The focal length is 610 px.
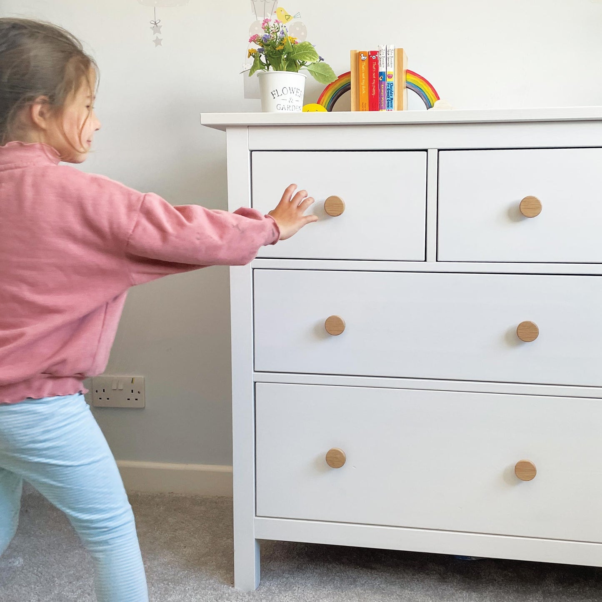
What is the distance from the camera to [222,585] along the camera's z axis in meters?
1.26

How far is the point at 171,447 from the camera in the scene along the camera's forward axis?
1.70 meters

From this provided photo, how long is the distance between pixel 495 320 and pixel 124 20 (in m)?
1.20

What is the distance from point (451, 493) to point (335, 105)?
922mm

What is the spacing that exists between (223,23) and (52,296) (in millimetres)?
993

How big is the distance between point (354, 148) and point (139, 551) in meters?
0.76

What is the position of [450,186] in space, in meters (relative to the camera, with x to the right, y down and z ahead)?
(0.27, -0.20, 1.08)

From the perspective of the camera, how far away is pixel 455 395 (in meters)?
1.13

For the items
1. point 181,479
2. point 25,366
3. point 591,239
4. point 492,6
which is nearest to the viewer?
point 25,366

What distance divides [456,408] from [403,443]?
4.7 inches

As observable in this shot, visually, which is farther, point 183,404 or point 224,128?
point 183,404

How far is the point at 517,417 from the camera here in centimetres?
111

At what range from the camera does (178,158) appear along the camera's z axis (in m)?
1.59

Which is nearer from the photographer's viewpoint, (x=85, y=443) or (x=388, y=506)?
(x=85, y=443)

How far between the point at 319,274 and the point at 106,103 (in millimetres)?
860

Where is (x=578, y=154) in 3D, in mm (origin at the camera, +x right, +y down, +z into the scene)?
(476, -250, 1039)

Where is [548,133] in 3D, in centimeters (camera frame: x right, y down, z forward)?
(43, -29, 104)

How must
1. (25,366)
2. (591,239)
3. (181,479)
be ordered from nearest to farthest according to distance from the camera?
(25,366) → (591,239) → (181,479)

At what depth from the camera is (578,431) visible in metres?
1.10

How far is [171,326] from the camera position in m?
1.66

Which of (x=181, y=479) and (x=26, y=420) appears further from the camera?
(x=181, y=479)

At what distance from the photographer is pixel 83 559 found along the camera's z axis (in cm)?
134

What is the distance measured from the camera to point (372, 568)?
51.8 inches
